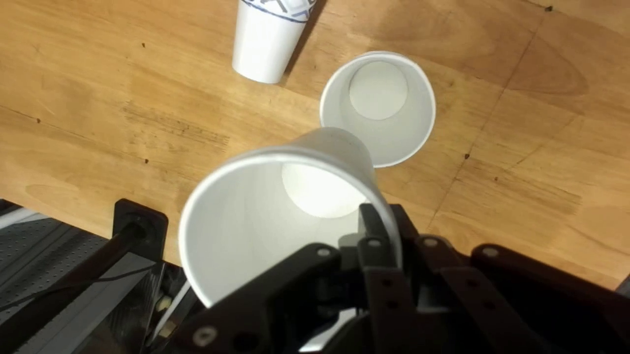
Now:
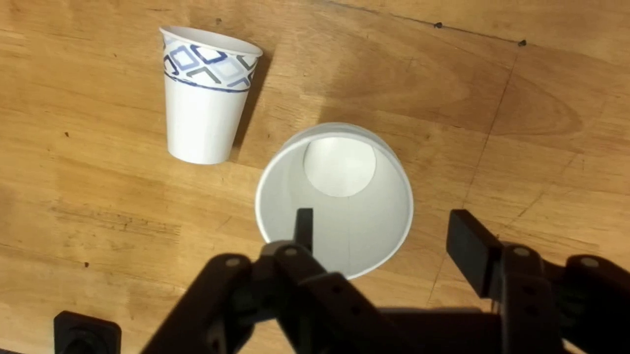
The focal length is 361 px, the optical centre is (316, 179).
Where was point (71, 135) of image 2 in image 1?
[147, 46]
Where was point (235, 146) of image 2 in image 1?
[286, 73]
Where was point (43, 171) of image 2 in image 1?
[119, 75]
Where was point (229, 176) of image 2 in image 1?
[276, 99]
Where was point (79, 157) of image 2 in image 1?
[152, 66]
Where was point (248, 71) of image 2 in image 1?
[309, 5]
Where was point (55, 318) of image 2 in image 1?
[115, 203]
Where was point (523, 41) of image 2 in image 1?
[550, 7]
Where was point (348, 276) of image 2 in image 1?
[372, 176]
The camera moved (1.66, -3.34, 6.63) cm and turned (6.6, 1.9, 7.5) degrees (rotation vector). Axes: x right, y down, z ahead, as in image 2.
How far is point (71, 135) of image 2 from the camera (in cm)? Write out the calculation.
Match in image 1: (147, 46)
Lens distortion: small
With the camera's turn undone = (147, 46) rotated by (-6.6, -1.9, -7.5) degrees = (125, 113)
Disparity in x = 125 − 71 = 54 px
Pixels from centre = 125 − 316 = -191 px
Depth = (focal length × move right − pixels from centre × move ahead) / disparity = (361 × 1.66 − (-191) × 6.63) / 54 = (599.26 − (-1266.33)) / 54 = 1865.59 / 54 = 34.5 cm
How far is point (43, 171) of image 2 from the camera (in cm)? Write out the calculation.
Match in image 1: (119, 75)
Lens distortion: small
With the camera's turn undone = (119, 75) rotated by (-6.6, -1.9, -7.5) degrees = (99, 144)
Disparity in x = 99 − 43 = 56 px
Pixels from centre = 99 − 316 = -217 px
Depth = (focal length × move right − pixels from centre × move ahead) / disparity = (361 × 1.66 − (-217) × 6.63) / 56 = (599.26 − (-1438.71)) / 56 = 2037.97 / 56 = 36.4 cm
